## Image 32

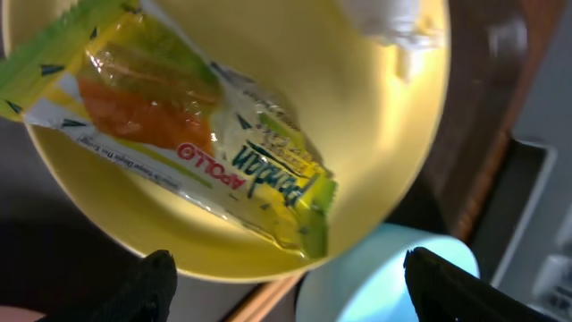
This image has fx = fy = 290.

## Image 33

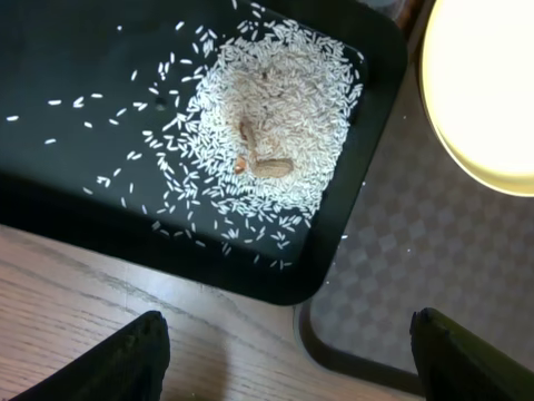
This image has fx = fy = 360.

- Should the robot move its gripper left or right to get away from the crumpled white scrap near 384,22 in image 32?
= left
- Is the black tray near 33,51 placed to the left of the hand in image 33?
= yes
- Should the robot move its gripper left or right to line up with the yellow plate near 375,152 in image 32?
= right
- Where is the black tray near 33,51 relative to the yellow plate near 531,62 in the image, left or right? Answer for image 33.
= left
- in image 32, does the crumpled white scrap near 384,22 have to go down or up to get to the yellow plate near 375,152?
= down
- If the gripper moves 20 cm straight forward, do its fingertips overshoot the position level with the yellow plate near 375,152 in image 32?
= yes
